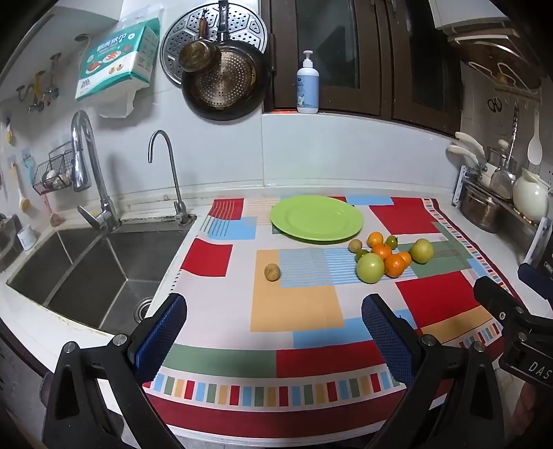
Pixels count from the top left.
| closest to lens, the spot at pixel (179, 179) or the spot at pixel (246, 360) | The spot at pixel (246, 360) |
| the spot at pixel (300, 241) depth value | 42.9 cm |
| the spot at pixel (246, 360) distance from the spot at pixel (287, 330) | 6.7 cm |
| the spot at pixel (287, 330) vs the spot at pixel (441, 231) closest | The spot at pixel (287, 330) |
| distance from camera to the spot at pixel (335, 91) | 50.0 cm |
